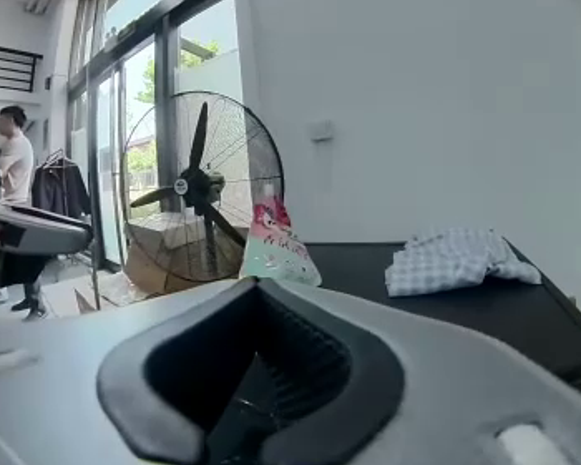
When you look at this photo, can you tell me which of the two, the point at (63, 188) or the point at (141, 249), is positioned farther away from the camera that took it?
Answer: The point at (63, 188)
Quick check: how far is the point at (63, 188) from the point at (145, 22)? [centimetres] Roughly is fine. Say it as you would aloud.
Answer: Two hundred four centimetres
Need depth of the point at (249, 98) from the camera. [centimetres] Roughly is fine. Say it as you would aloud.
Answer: One hundred two centimetres
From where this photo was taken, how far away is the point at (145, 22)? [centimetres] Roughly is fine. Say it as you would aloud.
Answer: One hundred forty-five centimetres
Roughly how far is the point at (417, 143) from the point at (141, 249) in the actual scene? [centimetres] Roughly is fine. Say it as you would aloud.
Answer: One hundred thirty-nine centimetres
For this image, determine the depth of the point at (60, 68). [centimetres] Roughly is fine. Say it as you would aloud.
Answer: Two hundred twenty-one centimetres
